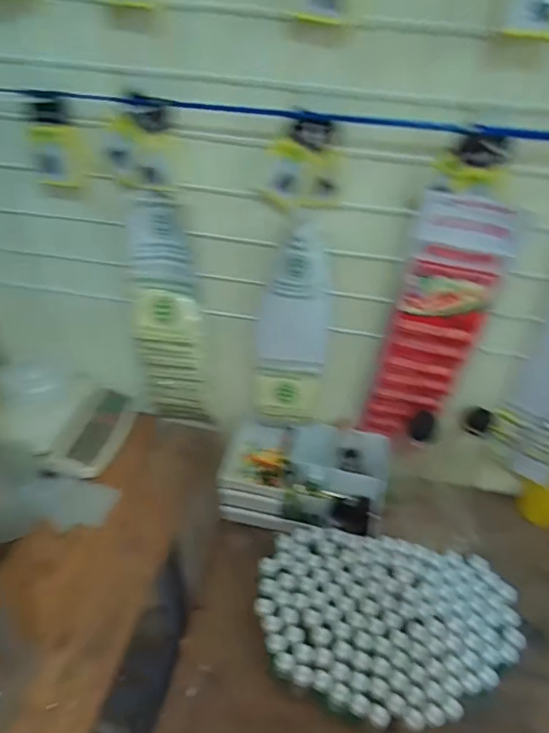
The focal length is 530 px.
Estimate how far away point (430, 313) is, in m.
0.66
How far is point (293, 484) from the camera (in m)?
0.76
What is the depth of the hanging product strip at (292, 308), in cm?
71.2
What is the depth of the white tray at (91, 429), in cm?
78.0
